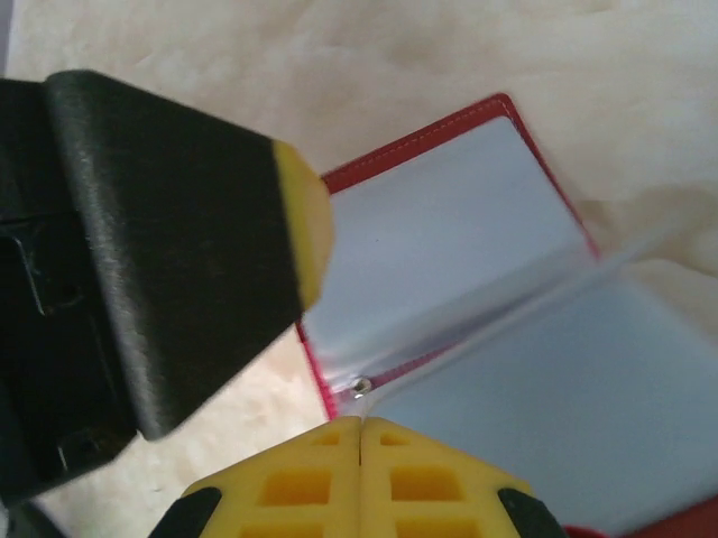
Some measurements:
From the viewpoint of this photo, the card holder at (449, 235) is 15 cm away.
Taking depth into account, the surface at (425, 120) and the card holder at (449, 235) are 6 cm apart.
Seen from the camera, of the surface at (567, 281) and the surface at (291, 473) the further one is the surface at (567, 281).
In terms of distance to the camera, between the surface at (415, 340) and the surface at (425, 120) the larger belongs to the surface at (425, 120).
In this image, the depth of the surface at (392, 263) is roughly 15 cm.
The surface at (522, 405) is at a depth of 14 cm.
The vector from the surface at (415, 340) to the surface at (291, 473) has a length of 9 cm.
